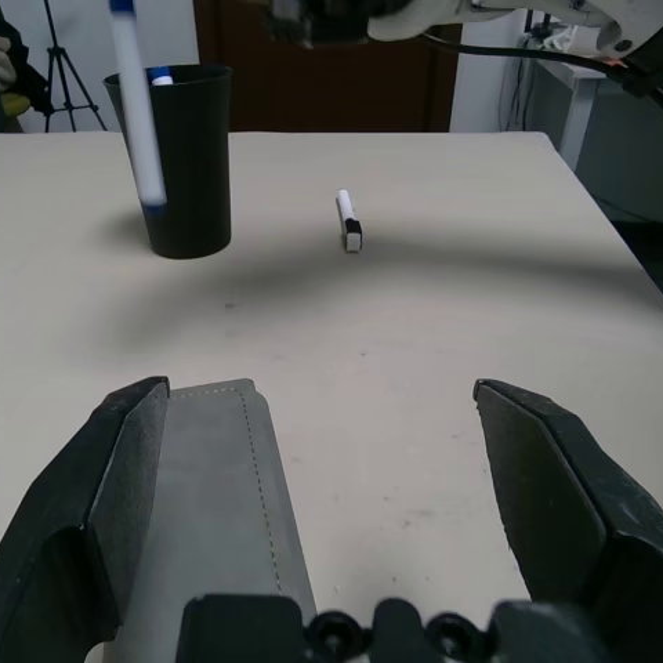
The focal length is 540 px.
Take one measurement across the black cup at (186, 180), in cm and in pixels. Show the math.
Physical size ~ 13.3 cm
Endpoints: (186, 257), (188, 65)
Apparent size = sqrt((188 - 186)**2 + (257 - 65)**2) = 192 px
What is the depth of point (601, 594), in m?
0.07
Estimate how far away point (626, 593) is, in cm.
7.1
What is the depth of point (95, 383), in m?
0.27
